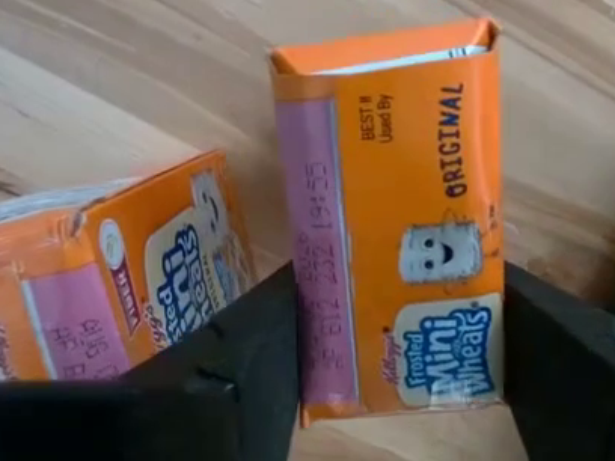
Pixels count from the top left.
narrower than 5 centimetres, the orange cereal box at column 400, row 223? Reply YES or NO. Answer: YES
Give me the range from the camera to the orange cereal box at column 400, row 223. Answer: Roughly 8.2 centimetres
